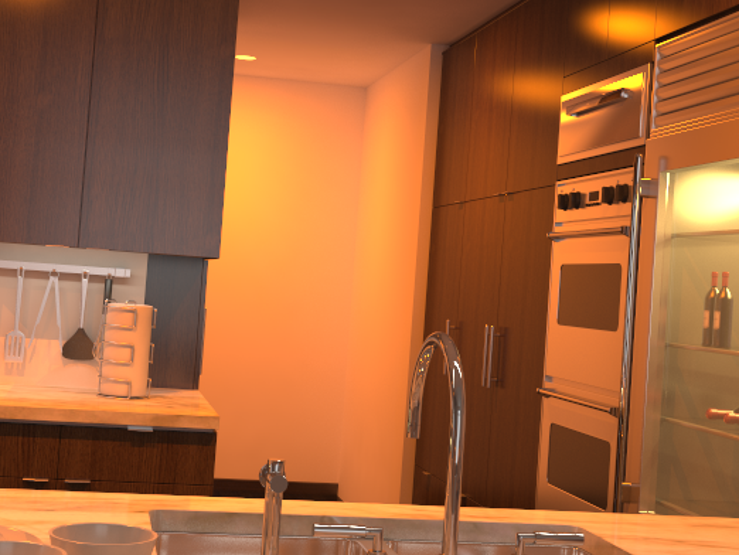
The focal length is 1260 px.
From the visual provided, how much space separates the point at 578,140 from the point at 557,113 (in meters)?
0.30

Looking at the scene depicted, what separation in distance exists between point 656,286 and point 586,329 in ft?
1.78

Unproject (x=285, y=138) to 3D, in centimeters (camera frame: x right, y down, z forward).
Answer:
(-53, -88, 789)

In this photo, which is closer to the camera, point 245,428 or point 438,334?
point 438,334

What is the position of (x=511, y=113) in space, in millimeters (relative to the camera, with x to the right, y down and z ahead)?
(595, -685, 5250)

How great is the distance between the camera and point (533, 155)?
4951 mm

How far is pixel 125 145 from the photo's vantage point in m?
3.92

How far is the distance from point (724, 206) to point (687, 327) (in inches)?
14.9

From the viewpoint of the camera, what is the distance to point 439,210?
20.6ft

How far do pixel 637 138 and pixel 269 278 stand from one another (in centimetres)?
420

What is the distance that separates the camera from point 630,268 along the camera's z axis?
381 cm

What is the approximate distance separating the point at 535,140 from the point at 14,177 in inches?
81.6

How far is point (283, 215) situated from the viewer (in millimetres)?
7886

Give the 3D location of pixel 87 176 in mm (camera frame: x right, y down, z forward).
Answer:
(-882, -316, 3889)

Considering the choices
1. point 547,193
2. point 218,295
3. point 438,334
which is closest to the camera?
point 438,334

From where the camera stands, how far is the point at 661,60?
385 cm

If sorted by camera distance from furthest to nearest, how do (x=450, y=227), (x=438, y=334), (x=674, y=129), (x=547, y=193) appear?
(x=450, y=227)
(x=547, y=193)
(x=674, y=129)
(x=438, y=334)

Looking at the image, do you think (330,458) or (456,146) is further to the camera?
(330,458)

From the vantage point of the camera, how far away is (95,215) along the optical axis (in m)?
3.90

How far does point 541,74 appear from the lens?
492cm

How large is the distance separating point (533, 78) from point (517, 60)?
0.79 ft

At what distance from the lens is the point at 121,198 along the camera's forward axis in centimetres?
391

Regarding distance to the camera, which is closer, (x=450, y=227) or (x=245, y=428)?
(x=450, y=227)
